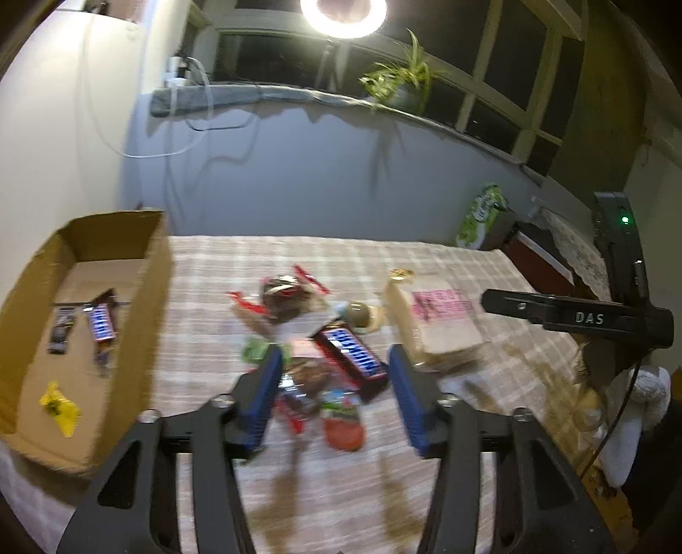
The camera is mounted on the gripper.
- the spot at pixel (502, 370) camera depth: 24.4 cm
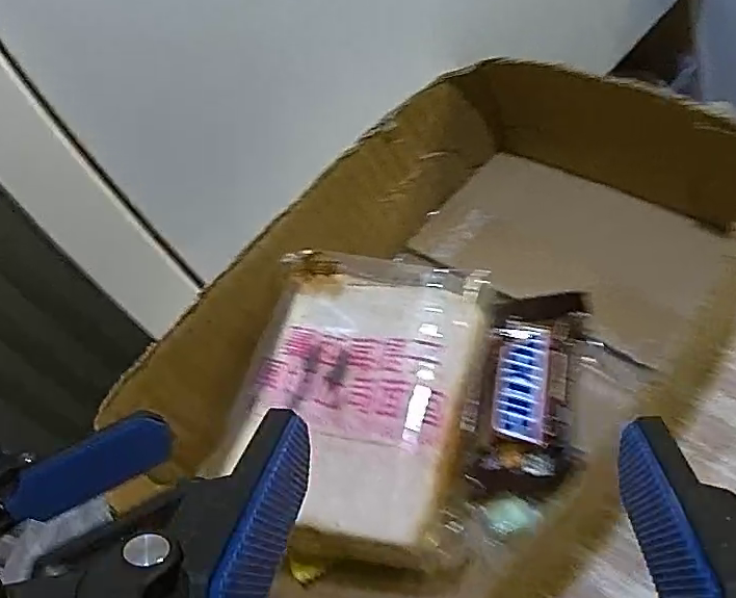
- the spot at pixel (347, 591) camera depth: 22.6 cm
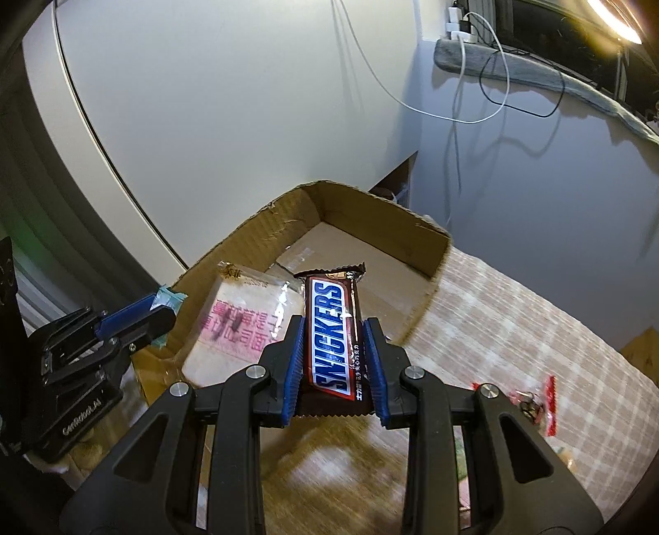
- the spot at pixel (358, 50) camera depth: 31.5 cm
